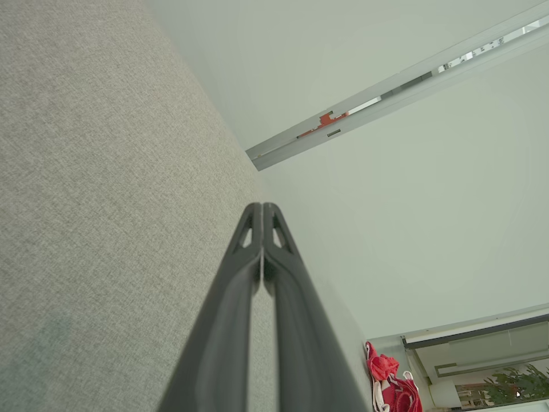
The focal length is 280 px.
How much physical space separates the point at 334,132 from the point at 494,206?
51.2 centimetres

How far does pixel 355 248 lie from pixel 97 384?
2.858ft

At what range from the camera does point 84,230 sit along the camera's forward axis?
16.3 centimetres

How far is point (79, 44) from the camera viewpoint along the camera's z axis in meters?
0.21

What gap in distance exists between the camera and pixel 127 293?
0.574 feet

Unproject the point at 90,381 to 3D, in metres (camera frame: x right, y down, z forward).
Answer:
(-0.099, 0.095, 0.142)

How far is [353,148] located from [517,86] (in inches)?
14.82

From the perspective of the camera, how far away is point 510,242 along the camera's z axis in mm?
885

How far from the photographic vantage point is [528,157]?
2.385 feet

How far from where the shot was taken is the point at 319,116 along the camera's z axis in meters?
0.70

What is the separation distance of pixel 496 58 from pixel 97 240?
809 mm

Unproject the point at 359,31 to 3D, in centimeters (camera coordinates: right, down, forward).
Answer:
(18.2, -37.4, 59.2)

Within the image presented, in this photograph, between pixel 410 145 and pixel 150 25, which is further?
pixel 410 145

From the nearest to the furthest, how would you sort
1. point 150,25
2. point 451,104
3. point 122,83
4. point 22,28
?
1. point 22,28
2. point 122,83
3. point 150,25
4. point 451,104

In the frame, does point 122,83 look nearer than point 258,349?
Yes

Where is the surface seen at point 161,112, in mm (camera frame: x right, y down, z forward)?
(-114, -95, 271)

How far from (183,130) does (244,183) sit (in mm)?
119

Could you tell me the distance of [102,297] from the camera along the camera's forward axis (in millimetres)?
160

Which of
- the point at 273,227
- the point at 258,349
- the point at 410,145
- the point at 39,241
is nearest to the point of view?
the point at 273,227

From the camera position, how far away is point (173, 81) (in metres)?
0.32

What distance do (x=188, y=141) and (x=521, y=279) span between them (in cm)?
118.3

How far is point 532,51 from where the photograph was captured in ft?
1.94

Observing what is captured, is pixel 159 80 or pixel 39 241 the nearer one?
pixel 39 241
